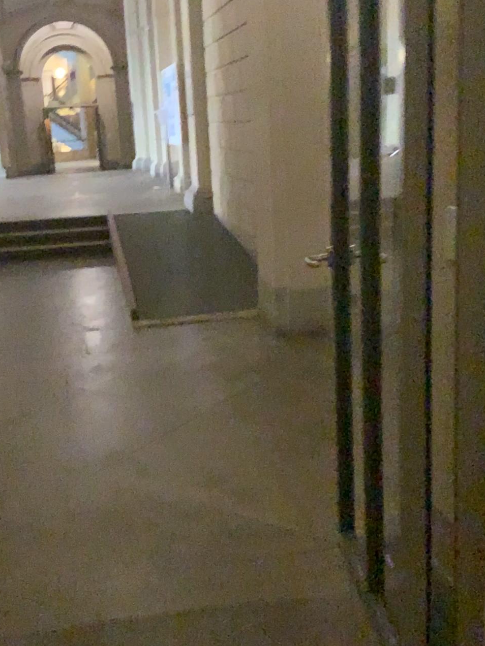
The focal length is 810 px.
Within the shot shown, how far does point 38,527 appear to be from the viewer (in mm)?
3046

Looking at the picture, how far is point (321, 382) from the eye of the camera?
4.58m

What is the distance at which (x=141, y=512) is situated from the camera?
315 centimetres

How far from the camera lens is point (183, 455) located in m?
3.69

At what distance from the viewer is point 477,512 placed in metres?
2.12

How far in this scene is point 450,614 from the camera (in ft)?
6.47

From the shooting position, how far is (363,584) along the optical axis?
8.46 feet

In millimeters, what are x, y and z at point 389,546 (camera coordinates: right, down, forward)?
(493, 752, 2775)

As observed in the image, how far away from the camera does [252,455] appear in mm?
3666

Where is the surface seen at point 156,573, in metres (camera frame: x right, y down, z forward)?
(-0.29, 0.84, 2.72)

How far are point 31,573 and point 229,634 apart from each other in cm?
76

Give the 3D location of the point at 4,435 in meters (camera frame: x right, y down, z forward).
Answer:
(-1.17, 0.56, 3.95)

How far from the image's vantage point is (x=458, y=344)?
226 cm
